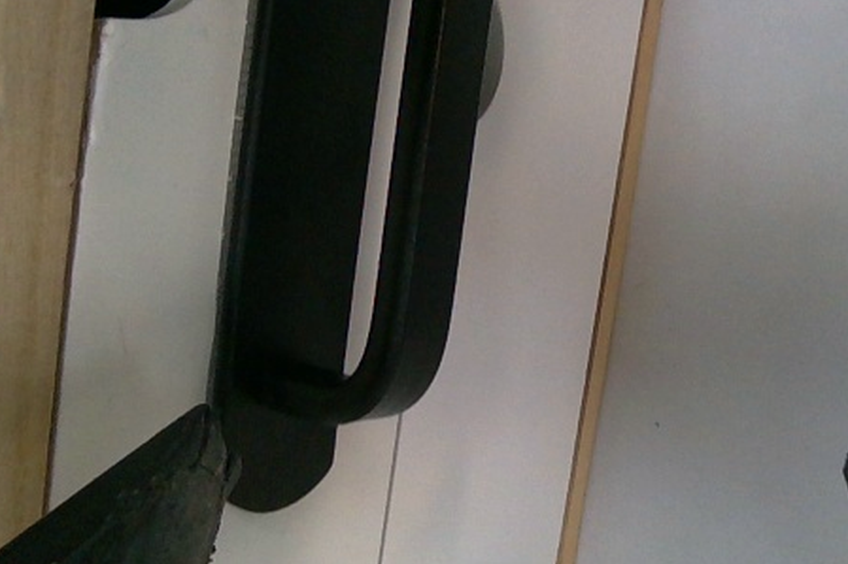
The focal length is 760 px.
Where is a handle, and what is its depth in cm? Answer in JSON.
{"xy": [282, 389], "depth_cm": 13.0}
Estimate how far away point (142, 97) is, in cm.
11.2
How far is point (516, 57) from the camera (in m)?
0.195
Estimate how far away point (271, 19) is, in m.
0.122
